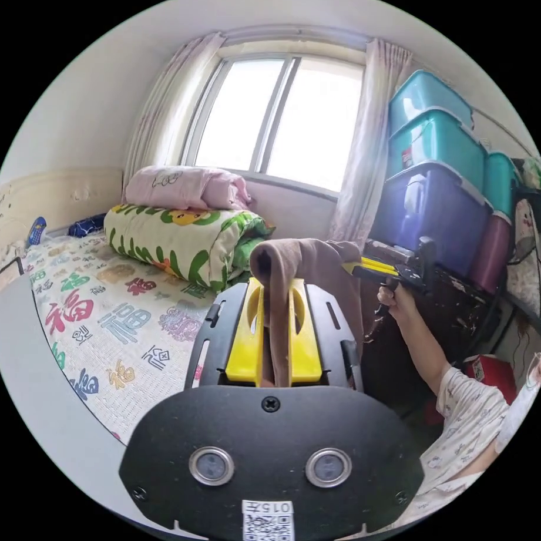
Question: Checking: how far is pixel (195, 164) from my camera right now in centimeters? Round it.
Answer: 154 cm.

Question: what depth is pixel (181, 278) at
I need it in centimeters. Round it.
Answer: 80 cm.

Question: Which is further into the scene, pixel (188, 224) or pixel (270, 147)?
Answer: Pixel (270, 147).

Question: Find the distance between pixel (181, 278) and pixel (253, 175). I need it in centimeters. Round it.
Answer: 103 cm.

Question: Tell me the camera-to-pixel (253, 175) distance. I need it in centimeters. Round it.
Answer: 127 cm.

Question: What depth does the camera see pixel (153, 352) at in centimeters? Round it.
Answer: 38 cm.

